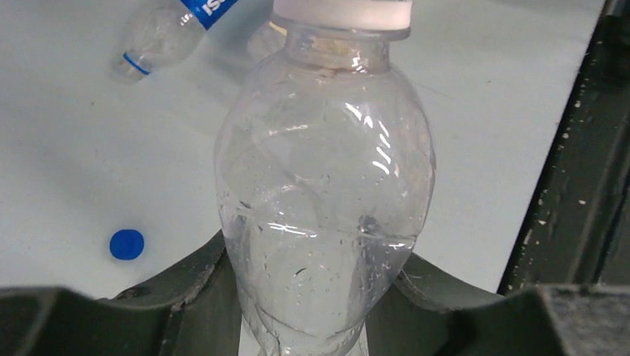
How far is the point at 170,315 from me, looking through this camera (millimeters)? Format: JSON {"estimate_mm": 56}
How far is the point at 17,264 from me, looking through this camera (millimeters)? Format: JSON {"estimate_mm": 367}
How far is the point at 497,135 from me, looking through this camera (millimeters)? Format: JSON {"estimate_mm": 335}
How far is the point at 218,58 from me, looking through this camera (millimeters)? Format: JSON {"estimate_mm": 390}
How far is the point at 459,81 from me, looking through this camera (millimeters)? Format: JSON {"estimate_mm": 351}
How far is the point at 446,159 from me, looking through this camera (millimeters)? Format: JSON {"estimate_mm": 336}
